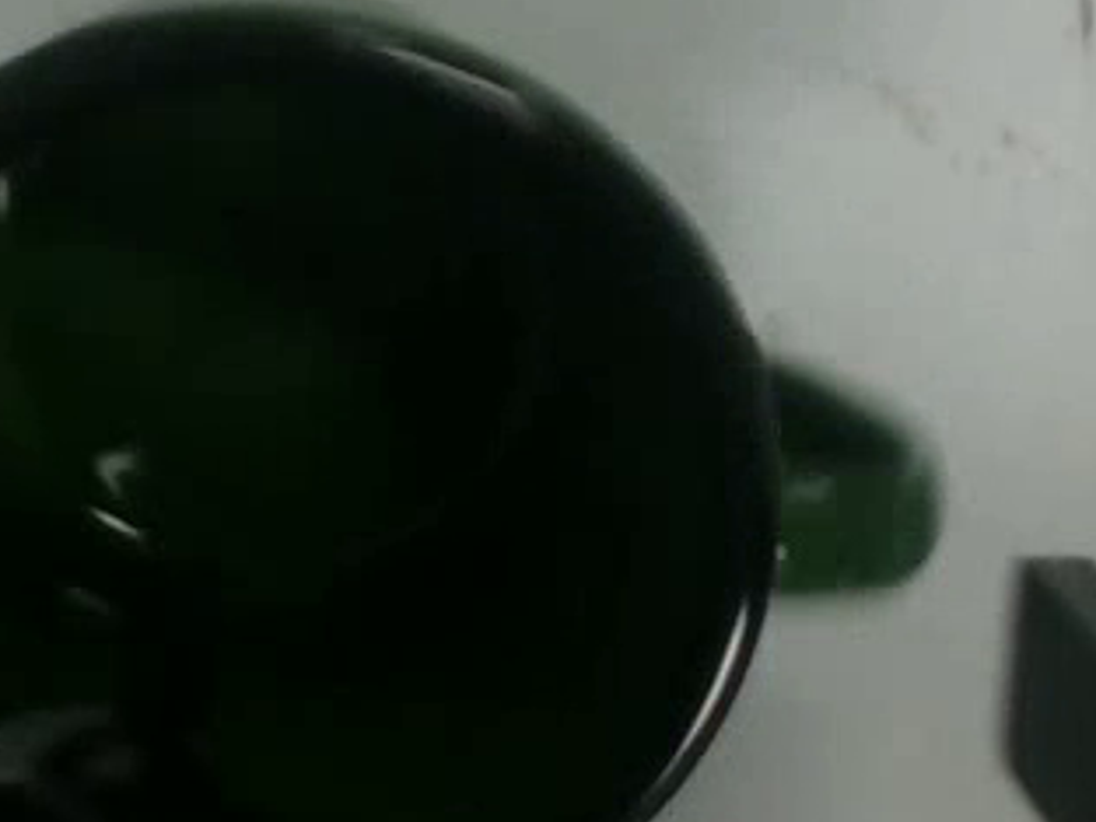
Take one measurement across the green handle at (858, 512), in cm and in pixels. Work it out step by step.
Physical size ≈ 2.8 cm
Edge pixels: (852, 389), (862, 592)
Apparent size = sqrt((862 - 852)^2 + (592 - 389)^2) = 203 px
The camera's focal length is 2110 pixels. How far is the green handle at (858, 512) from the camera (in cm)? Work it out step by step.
Distance = focal length * physical size / apparent size = 2110 * 2.8 / 203 = 29.1 cm
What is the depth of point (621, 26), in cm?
25.7
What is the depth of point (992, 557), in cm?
27.6
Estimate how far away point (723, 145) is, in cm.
26.1
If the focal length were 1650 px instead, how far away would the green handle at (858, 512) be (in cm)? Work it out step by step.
Distance = focal length * physical size / apparent size = 1650 * 2.8 / 203 = 22.8 cm
